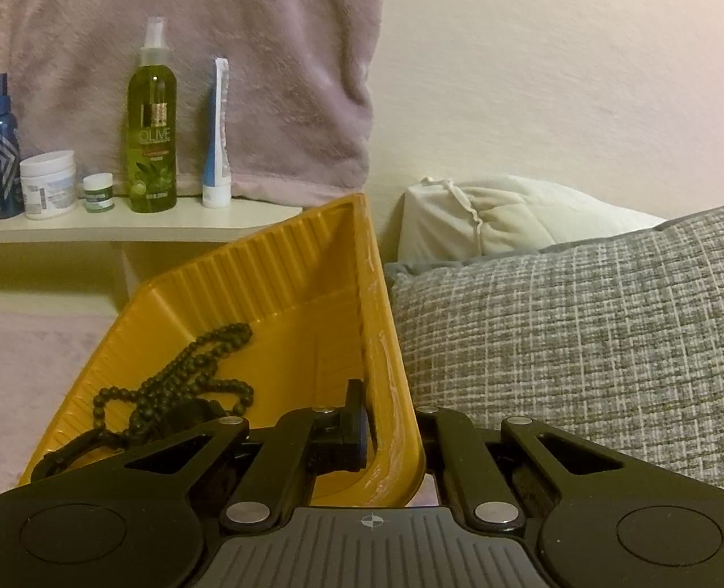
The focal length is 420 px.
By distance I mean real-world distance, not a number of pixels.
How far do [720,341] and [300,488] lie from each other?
0.242 m

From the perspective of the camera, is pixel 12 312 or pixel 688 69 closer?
pixel 12 312

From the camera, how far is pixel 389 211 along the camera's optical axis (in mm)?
474

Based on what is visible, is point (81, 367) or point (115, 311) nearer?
point (81, 367)

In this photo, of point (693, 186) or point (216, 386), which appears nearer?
point (216, 386)

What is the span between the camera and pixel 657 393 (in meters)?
0.190

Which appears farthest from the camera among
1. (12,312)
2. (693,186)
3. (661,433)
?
(693,186)

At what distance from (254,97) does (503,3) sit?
28.6cm

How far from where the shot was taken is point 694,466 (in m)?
0.161

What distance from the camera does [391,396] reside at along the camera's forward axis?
110 mm

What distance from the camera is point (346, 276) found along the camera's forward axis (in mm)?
328

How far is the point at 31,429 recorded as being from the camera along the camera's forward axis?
22.5 centimetres

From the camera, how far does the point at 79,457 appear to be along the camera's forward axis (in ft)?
0.531

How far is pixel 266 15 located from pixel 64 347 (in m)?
0.341

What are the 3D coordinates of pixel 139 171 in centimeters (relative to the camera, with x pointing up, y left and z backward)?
(10.7, 19.8, -33.0)

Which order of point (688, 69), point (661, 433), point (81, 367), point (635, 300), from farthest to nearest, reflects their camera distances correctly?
point (688, 69) → point (81, 367) → point (635, 300) → point (661, 433)

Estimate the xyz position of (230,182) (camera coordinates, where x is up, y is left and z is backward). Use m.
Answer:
(0.101, 0.120, -0.367)

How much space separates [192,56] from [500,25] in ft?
1.047

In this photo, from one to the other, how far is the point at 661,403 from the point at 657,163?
0.465m

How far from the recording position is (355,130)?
379mm

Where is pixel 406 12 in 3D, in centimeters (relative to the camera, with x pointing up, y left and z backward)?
(28.7, -4.3, -36.5)

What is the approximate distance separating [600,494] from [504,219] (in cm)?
32.8

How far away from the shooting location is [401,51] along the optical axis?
38.7cm
